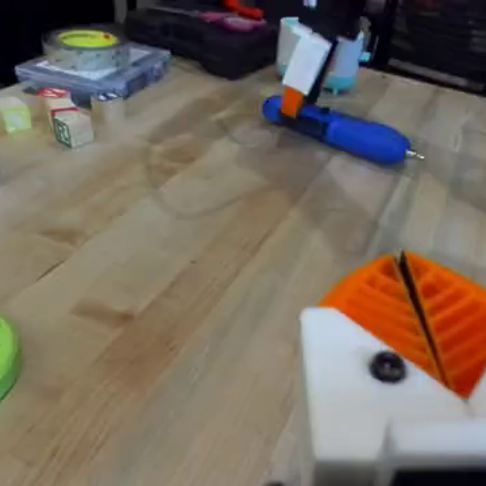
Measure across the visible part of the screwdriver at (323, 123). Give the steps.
True span ≈ 22.4 cm
Edges: (264, 101), (421, 159)
Span in the image = sqrt((421 - 264)^2 + (159 - 101)^2) = 167 px
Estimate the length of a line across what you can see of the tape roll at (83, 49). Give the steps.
True span ≈ 10.6 cm
Edges: (45, 49), (127, 49)
Span in the image = 127 - 45 = 82 px
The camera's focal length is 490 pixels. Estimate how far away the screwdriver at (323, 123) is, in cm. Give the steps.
Depth = focal length * true span / span in the image = 490 * 22.4 / 167 = 65.7 cm
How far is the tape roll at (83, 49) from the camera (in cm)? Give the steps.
Depth = focal length * true span / span in the image = 490 * 10.6 / 82 = 63.3 cm
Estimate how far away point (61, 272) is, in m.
0.40
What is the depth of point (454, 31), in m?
1.73
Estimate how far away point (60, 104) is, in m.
0.58
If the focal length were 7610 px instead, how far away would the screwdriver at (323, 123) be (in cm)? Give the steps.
Depth = focal length * true span / span in the image = 7610 * 22.4 / 167 = 1020.7 cm
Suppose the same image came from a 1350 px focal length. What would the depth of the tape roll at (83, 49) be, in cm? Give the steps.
Depth = focal length * true span / span in the image = 1350 * 10.6 / 82 = 174.5 cm
